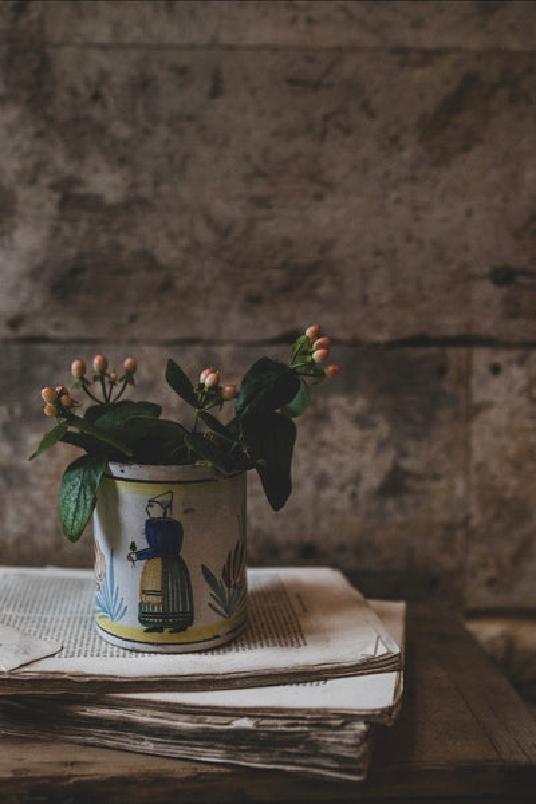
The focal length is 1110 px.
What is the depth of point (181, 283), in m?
0.742
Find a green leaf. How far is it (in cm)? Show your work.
Location: (272, 453)
Edges: (267, 414), (280, 507)
Size in pixels = sqrt((280 - 267)^2 + (507 - 414)^2) = 94 px
Physical size ≈ 4.9 cm
Distance from the camera = focal length * physical size / size in pixels = 1110 * 4.9 / 94 = 57.9 cm
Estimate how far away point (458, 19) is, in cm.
72.7
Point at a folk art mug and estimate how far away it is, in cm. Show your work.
Location: (169, 558)
Edges: (166, 466), (173, 651)
Size in pixels = sqrt((173 - 166)^2 + (651 - 466)^2) = 185 px
Physical size ≈ 9.6 cm
Distance from the camera = focal length * physical size / size in pixels = 1110 * 9.6 / 185 = 57.6 cm
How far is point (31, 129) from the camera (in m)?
0.727
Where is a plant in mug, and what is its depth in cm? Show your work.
Location: (176, 438)
Edges: (31, 457), (337, 374)
Size in pixels = sqrt((337 - 31)^2 + (457 - 374)^2) = 317 px
Physical size ≈ 16.4 cm
Distance from the camera = focal length * physical size / size in pixels = 1110 * 16.4 / 317 = 57.4 cm
